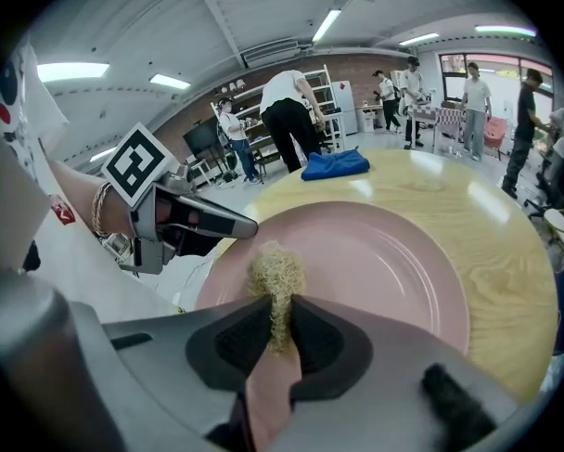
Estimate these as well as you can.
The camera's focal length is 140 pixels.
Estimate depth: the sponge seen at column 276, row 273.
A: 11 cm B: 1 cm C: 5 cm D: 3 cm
A

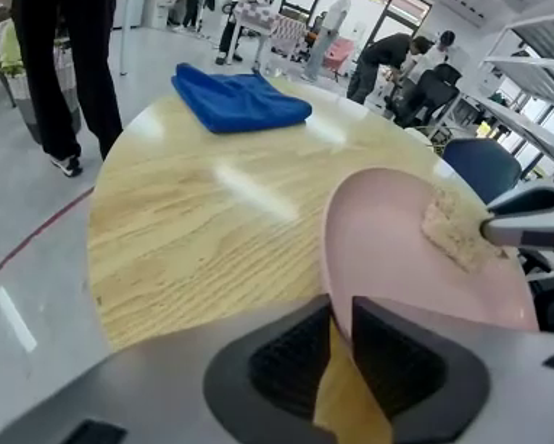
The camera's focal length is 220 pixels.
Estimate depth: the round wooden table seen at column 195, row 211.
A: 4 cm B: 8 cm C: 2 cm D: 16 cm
D

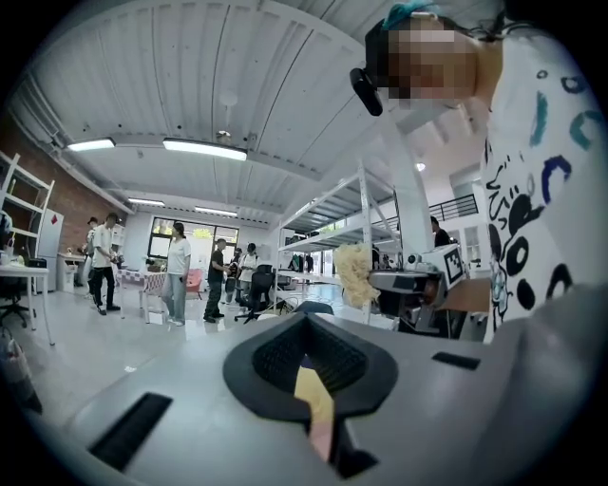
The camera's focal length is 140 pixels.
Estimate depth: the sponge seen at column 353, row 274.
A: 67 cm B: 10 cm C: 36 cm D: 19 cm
D

